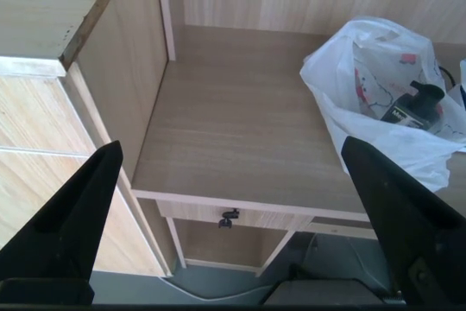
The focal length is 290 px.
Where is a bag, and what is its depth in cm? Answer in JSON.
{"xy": [361, 70], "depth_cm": 57.2}
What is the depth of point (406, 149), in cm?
39.9
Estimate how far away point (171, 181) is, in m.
0.460
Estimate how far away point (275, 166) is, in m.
0.478
